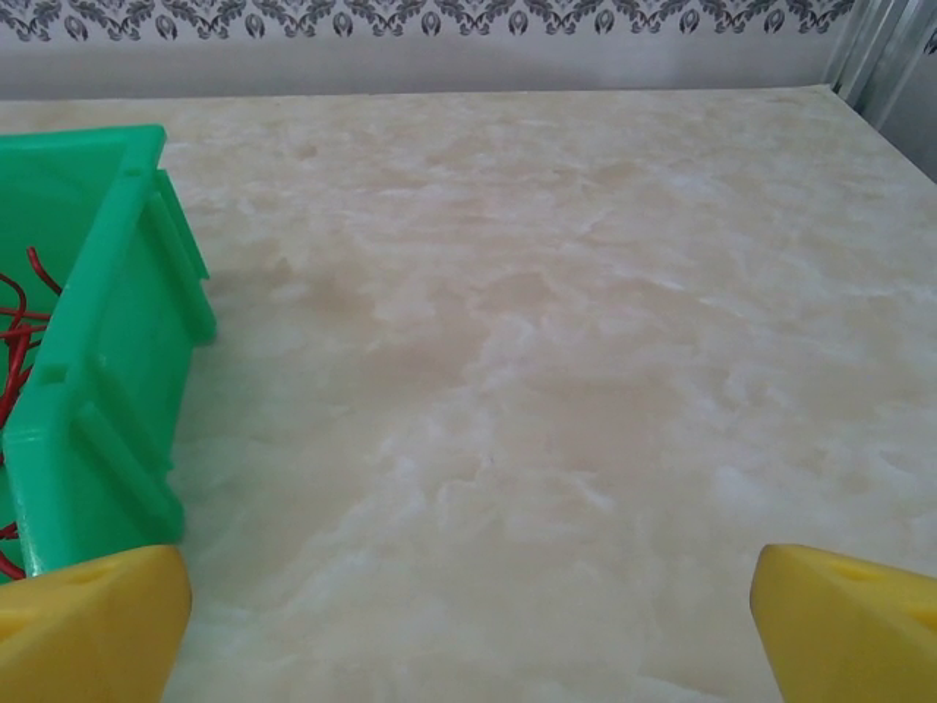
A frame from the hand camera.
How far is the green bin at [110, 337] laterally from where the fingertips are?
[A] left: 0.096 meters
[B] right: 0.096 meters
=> A
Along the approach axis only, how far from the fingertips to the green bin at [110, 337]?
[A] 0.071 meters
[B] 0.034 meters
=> A
